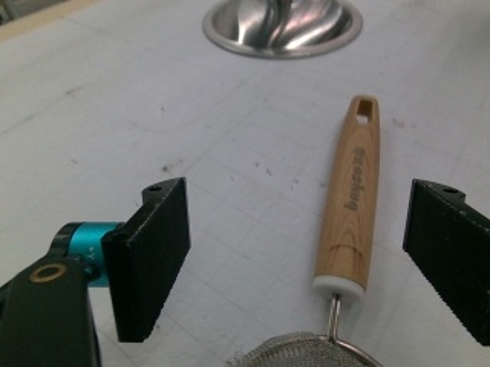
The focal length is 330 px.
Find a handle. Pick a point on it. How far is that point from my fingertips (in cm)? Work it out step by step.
Where the fingertips would meet: pixel (293, 205), depth ≈ 11.4 cm
Handle: pixel (349, 211), depth ≈ 14.7 cm
Ahead = object depth - fingertip depth = 14.7 - 11.4 = 3.3 cm
Right of the fingertips ≈ 2.8 cm
Down from the fingertips ≈ 0.5 cm
Distance = √(ahead² + right² + down²) = √(3.3² + 2.8² + 0.5²) = 4.4 cm
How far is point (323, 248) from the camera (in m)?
0.140
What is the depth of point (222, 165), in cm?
19.5
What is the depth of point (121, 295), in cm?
7.2
